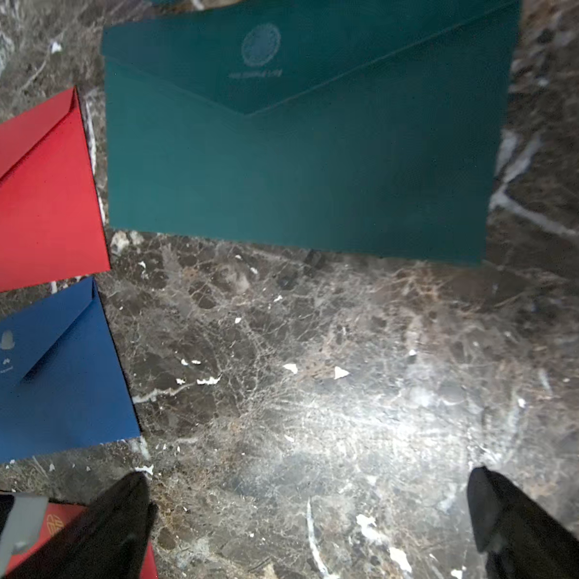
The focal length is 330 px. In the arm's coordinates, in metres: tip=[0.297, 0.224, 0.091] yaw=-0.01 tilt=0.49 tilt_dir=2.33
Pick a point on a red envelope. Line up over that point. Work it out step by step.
Red envelope: at (5, 196)
Going straight down, the gripper lands at: (365, 385)
Offset right in the picture ≈ -0.275 m
Offset up in the picture ≈ 0.101 m
Picture right, in the arm's axes = (cos(yaw), sin(yaw)) = (cos(-0.01), sin(-0.01)) = (1.000, -0.010)
Picture up, in the arm's axes = (-sin(yaw), cos(yaw)) = (0.010, 1.000)
Move = offset right · picture right + offset up · picture up = -0.275 · (1.000, -0.010) + 0.101 · (0.010, 1.000) = (-0.274, 0.104) m
Target = tip + move = (0.297, 0.224) + (-0.274, 0.104) = (0.023, 0.328) m
Distance to move = √((-0.274)² + 0.104²) = 0.293 m
Lined up to begin with (within 0.02 m)? 0.293 ≥ 0.02, so no
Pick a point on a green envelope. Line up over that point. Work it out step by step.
Green envelope: at (305, 122)
Going straight down, the gripper lands at: (365, 385)
Offset right in the picture ≈ -0.032 m
Offset up in the picture ≈ 0.123 m
Picture right, in the arm's axes = (cos(yaw), sin(yaw)) = (cos(-0.01), sin(-0.01)) = (1.000, -0.010)
Picture up, in the arm's axes = (-sin(yaw), cos(yaw)) = (0.010, 1.000)
Move = offset right · picture right + offset up · picture up = -0.032 · (1.000, -0.010) + 0.123 · (0.010, 1.000) = (-0.031, 0.123) m
Target = tip + move = (0.297, 0.224) + (-0.031, 0.123) = (0.266, 0.347) m
Distance to move = √((-0.031)² + 0.123²) = 0.127 m
Lined up to begin with (within 0.02 m)? 0.127 ≥ 0.02, so no
